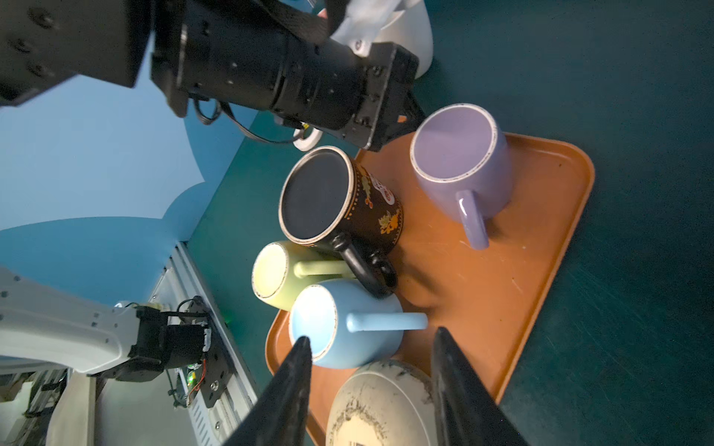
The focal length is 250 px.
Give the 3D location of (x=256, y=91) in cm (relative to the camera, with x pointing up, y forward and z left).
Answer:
(6.1, 13.9, 5.6)

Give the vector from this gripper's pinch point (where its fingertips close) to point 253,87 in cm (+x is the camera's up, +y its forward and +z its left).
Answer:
(11.2, 4.2, 5.8)

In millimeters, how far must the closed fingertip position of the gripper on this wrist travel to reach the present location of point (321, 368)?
267

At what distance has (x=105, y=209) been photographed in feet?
1.755

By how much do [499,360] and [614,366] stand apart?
7.6cm

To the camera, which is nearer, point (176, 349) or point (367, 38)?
point (367, 38)

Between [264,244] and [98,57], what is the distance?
0.395 metres

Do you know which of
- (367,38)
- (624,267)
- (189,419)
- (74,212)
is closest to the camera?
(367,38)

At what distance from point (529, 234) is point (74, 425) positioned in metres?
1.062

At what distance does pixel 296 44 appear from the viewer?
0.140 meters

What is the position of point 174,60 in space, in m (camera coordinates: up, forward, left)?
(0.067, 0.121, 0.089)

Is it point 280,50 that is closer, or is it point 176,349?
point 280,50

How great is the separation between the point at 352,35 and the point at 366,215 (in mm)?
141

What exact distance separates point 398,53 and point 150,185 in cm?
64.5

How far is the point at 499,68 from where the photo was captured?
318mm

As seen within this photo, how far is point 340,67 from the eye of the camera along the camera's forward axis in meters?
0.160

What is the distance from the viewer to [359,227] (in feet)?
0.813

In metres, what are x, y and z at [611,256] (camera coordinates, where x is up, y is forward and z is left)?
(-0.037, 0.206, -0.209)

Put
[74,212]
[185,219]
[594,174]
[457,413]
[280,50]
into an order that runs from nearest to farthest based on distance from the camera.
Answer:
[457,413] < [280,50] < [594,174] < [74,212] < [185,219]

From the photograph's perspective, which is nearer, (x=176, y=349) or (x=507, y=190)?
(x=507, y=190)

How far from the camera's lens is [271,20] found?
0.435 feet

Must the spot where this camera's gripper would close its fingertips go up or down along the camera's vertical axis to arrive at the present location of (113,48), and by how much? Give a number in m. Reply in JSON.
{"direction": "up", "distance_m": 0.109}

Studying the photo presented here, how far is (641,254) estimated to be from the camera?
0.648 feet

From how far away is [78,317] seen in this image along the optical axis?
28.6 centimetres

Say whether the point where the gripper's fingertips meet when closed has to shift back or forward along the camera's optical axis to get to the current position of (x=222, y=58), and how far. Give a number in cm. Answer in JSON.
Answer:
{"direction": "forward", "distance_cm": 2.9}

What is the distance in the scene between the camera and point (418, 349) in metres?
0.262

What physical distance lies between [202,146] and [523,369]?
0.706 metres
